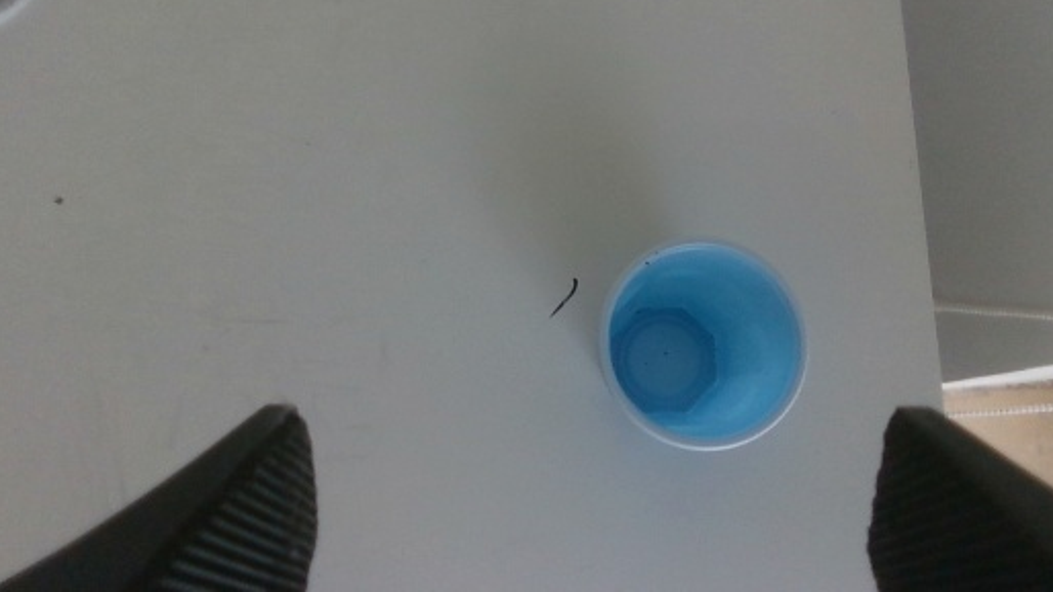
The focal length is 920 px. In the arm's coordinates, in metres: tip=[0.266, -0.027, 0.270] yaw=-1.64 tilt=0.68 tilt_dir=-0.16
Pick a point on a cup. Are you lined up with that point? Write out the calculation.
Cup: pixel (701, 347)
Where the gripper would land if it went straight down: (520, 518)
Offset right in the image ≈ 0.074 m
Offset up in the image ≈ 0.067 m
Image right, in the arm's axes = (cos(yaw), sin(yaw)) = (cos(-1.64), sin(-1.64)) = (-0.069, -0.998)
Image up, in the arm's axes = (-sin(yaw), cos(yaw)) = (0.998, -0.069)
Move = offset right × image right + offset up × image up = 0.074 × (-0.069, -0.998) + 0.067 × (0.998, -0.069) = (0.062, -0.078) m
Target = tip + move = (0.266, -0.027) + (0.062, -0.078) = (0.328, -0.105) m
Distance to move = √(0.062² + (-0.078)²) = 0.100 m
Lined up (within 0.02 m)? 0.100 ≥ 0.02, so no
